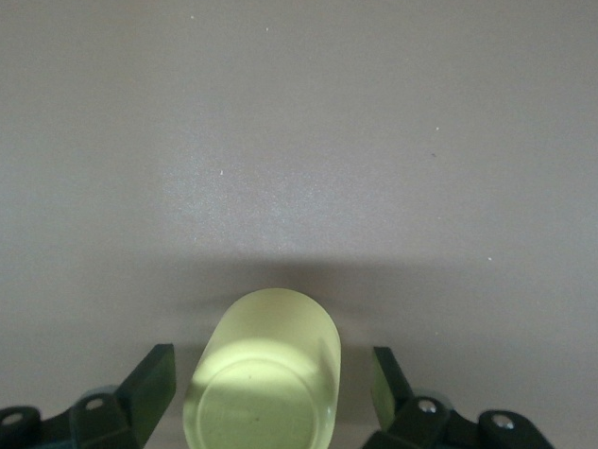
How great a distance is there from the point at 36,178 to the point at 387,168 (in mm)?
210

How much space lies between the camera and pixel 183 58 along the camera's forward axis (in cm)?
21.9

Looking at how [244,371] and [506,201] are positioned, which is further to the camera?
[506,201]

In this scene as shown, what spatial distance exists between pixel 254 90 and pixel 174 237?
0.326 feet

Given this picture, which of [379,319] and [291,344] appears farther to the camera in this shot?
[379,319]

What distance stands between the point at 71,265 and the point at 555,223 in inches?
11.24

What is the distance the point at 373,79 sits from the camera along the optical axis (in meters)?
0.217

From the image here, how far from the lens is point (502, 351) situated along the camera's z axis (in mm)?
208

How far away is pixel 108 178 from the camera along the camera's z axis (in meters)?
0.217

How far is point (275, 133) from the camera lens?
0.710ft

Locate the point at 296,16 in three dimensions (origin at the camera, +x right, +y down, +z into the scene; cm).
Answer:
(-0.2, -12.5, 21.9)

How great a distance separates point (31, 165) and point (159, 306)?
11.5 cm

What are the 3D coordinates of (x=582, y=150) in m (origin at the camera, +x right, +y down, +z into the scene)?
(0.167, -0.043, 0.212)

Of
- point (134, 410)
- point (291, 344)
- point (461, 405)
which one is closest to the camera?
point (134, 410)

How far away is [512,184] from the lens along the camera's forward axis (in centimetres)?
21.2

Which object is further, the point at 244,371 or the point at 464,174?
the point at 464,174

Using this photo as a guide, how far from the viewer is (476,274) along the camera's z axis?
8.29 inches

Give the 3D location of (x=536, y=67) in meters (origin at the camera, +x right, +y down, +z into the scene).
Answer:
(0.141, -0.093, 0.215)

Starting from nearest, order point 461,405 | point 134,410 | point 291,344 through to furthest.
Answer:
point 134,410 → point 291,344 → point 461,405

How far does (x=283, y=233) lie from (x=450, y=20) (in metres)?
0.162

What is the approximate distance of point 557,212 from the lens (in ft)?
0.693

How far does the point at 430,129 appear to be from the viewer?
0.215 meters

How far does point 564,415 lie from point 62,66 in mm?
359
